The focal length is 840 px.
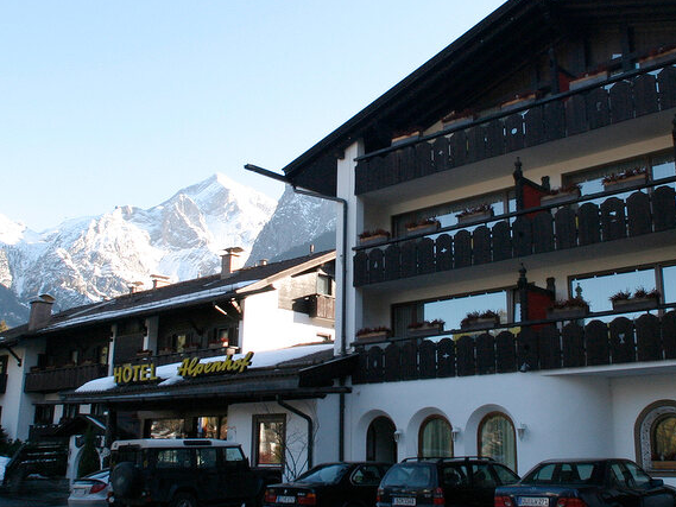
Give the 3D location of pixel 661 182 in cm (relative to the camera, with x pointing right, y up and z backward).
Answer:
(729, 161, -1875)

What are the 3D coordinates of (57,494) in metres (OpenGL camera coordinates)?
(-10.04, -8.64, -30.81)

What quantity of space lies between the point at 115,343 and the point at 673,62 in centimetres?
2976

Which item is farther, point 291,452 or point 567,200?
point 291,452

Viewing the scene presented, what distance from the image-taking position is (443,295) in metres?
24.7

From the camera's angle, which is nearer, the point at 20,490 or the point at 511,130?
the point at 511,130

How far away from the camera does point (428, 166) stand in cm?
2421

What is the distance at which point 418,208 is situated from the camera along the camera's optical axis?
26.1 m

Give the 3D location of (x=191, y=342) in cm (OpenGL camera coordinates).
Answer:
(-632, -386, -3700)

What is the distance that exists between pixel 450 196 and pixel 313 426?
7913mm

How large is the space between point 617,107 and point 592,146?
1622 millimetres

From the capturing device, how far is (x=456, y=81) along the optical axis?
83.1 ft

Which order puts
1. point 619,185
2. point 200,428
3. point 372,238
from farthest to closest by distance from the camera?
point 200,428, point 372,238, point 619,185

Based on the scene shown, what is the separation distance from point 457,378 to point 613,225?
5.63 metres

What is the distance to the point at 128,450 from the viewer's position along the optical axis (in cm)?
2006

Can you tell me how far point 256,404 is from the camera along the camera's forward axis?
27281 mm

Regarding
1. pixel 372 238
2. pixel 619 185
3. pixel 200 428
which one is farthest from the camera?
pixel 200 428

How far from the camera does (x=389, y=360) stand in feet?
77.2

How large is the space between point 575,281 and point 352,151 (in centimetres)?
874

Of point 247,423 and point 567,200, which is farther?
point 247,423

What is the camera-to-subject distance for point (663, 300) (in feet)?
65.5

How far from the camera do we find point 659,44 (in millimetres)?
21498

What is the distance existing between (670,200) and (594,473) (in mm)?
7551
